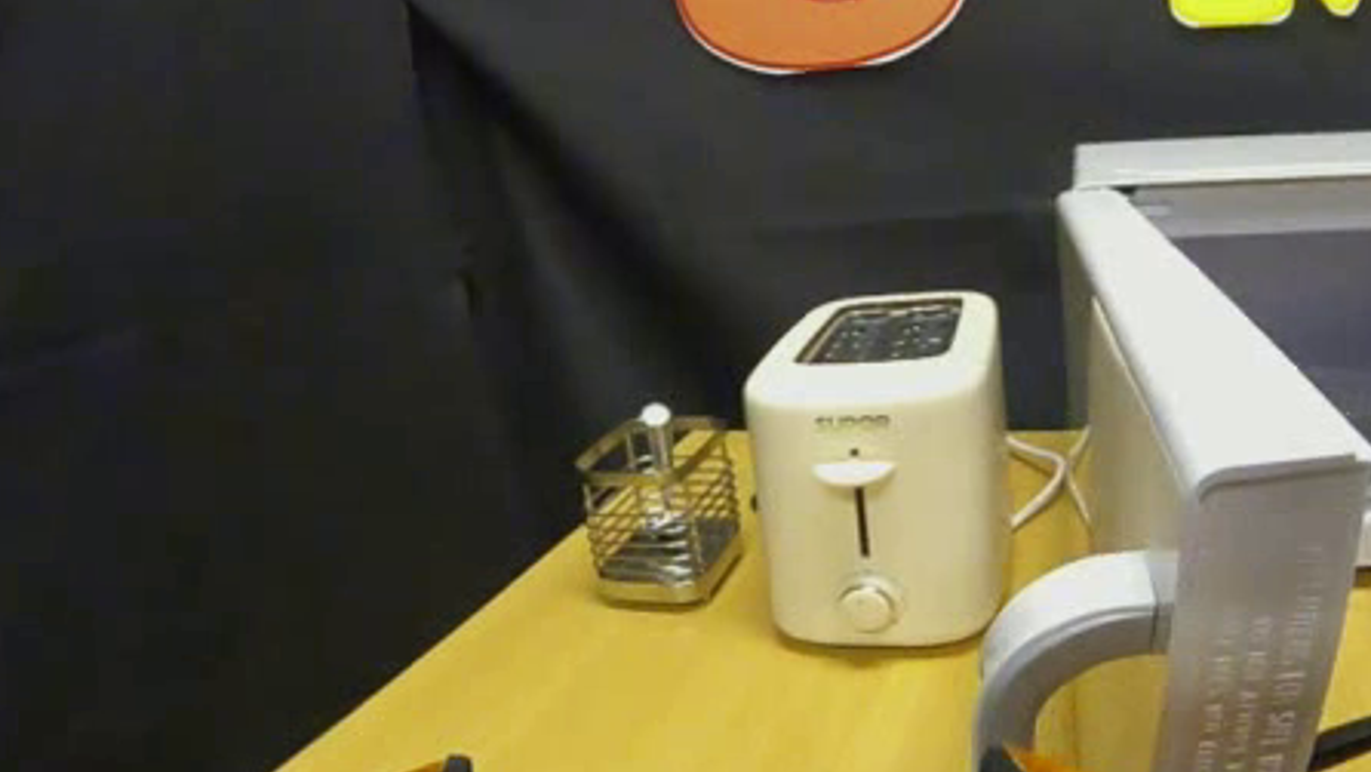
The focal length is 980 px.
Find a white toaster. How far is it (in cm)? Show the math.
Location: (871, 392)
Opposite edges: (755, 479), (1003, 464)
Size in the image = sqrt((1003 - 755)^2 + (479 - 464)^2) = 248 px
Physical size ≈ 12.0 cm
Depth = focal length * physical size / size in the image = 980 * 12.0 / 248 = 47.4 cm
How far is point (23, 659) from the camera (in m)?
0.63
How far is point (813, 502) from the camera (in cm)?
46.4
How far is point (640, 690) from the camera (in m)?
0.48
